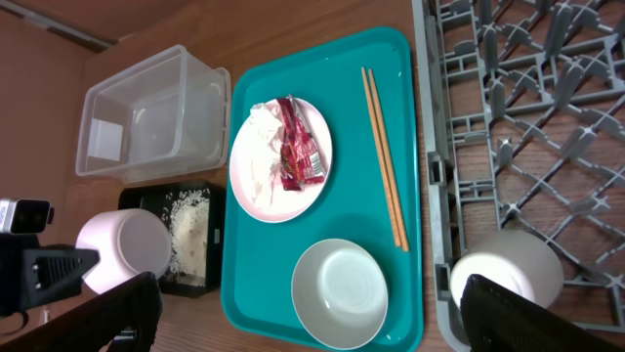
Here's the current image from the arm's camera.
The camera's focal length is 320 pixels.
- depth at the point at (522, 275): 21.5 cm
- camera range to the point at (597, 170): 28.0 cm
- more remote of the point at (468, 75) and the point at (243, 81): The point at (243, 81)
